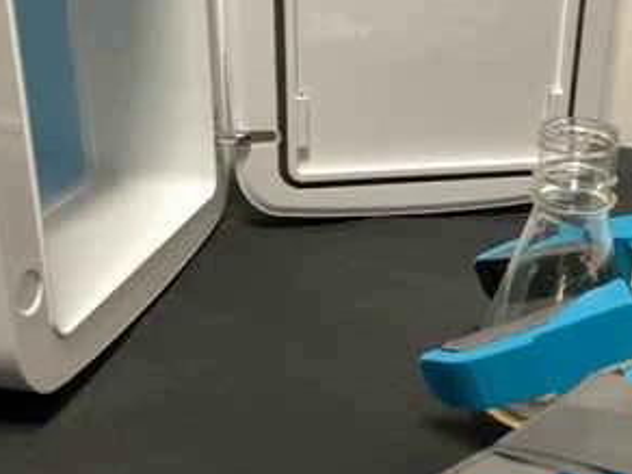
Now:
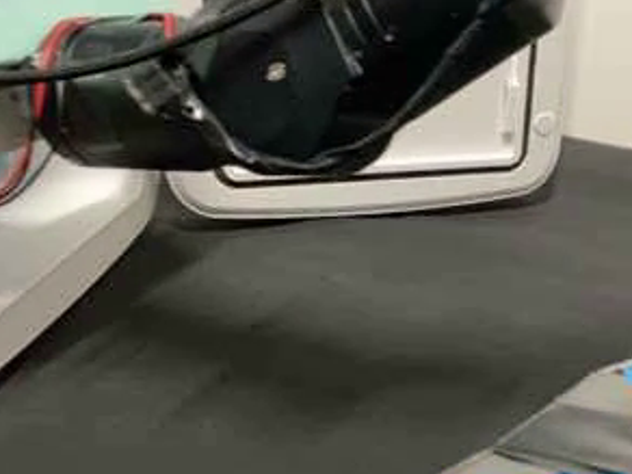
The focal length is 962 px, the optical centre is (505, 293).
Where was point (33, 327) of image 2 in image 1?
[128, 314]
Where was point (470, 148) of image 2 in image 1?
[515, 152]
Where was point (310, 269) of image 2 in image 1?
[368, 265]
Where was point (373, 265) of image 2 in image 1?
[425, 262]
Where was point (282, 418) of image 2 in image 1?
[352, 399]
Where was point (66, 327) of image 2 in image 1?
[153, 315]
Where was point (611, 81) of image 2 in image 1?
out of view
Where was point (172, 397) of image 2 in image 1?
[253, 378]
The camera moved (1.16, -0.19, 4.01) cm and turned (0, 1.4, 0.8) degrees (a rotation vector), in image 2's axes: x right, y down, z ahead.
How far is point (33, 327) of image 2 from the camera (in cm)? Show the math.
In image 1: (128, 314)
Lens distortion: too large to triangulate
Depth by eye: about 41.9 cm
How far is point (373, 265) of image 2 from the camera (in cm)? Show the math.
In image 1: (425, 262)
Lens distortion: small
Without the rotation = (425, 262) rotated by (0, -1.4, -0.8) degrees = (401, 263)
Parallax in x = 401 - 373 = 28 px
Pixels from centre = 401 - 505 = -104 px
Depth = (focal length * move right - pixels from centre * move ahead) / parallax = (962 * 1.16 - (-104) * 4.01) / 28 = (1115.92 - (-417.04)) / 28 = 1532.96 / 28 = 54.7 cm
